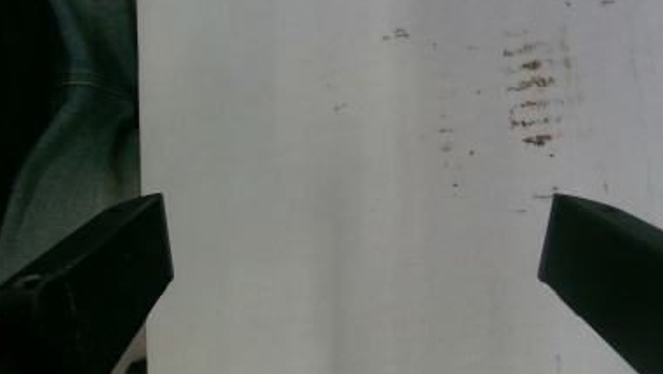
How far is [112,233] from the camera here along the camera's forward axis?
7.1 centimetres

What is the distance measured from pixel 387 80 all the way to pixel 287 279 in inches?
5.13

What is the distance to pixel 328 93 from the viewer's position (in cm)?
22.5

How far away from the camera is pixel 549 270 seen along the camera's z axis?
97mm

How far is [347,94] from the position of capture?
0.738 ft

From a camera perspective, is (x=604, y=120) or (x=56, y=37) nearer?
(x=604, y=120)

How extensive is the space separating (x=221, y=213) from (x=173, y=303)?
0.194 ft

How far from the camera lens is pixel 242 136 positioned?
22.3 cm

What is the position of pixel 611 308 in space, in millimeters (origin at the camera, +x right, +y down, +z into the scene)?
(58, 25, 81)

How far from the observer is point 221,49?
0.225 metres

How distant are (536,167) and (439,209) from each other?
2.46 inches

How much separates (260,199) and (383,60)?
4.36 inches

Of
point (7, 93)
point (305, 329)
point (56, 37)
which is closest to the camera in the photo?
point (305, 329)

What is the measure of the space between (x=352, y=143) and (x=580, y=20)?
156 mm

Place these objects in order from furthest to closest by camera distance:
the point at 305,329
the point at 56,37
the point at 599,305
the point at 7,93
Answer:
the point at 56,37
the point at 7,93
the point at 305,329
the point at 599,305

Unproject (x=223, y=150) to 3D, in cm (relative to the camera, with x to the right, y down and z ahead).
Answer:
(-6.4, -2.2, 22.2)

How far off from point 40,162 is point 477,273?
34.0cm

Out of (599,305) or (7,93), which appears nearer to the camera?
(599,305)

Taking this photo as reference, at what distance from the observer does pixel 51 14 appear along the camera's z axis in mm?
312

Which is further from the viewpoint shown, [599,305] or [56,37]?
[56,37]

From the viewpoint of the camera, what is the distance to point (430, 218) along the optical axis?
0.727ft

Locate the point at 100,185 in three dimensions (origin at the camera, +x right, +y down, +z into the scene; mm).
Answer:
(-200, -2, 319)

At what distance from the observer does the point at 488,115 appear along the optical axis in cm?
22.5
